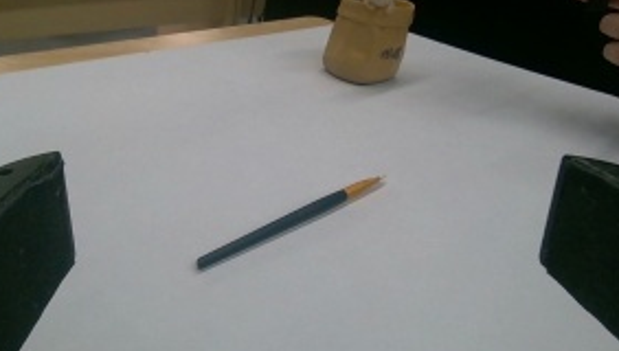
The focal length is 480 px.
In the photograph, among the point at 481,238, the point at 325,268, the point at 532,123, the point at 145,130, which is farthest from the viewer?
the point at 532,123

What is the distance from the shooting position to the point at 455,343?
0.22 metres

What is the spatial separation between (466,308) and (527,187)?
15.5 centimetres

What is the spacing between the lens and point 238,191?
290 mm

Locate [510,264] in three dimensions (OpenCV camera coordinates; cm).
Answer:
(11.0, 4.9, 27.7)

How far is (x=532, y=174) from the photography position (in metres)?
0.38

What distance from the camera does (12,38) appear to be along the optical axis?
1.40 metres

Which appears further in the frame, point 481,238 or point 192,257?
point 481,238

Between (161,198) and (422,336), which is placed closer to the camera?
(422,336)

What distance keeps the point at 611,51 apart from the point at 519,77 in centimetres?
13.9

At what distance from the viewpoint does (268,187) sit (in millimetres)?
301

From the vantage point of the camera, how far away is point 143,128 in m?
0.34

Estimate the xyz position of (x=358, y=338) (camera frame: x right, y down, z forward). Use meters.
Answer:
(0.021, 0.071, 0.212)

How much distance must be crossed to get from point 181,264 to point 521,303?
0.17m

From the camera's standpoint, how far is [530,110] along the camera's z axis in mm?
498

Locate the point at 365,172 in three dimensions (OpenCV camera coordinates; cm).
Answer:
(3.8, -0.2, 33.9)

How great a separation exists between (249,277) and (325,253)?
0.152 ft

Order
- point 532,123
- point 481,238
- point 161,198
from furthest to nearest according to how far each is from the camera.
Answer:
point 532,123 → point 481,238 → point 161,198

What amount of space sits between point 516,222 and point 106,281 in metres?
0.25

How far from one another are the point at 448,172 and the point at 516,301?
4.97 inches

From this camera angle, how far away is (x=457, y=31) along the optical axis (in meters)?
1.13

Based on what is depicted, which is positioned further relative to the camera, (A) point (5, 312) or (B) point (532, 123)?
(B) point (532, 123)

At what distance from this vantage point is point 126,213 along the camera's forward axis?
0.25 metres
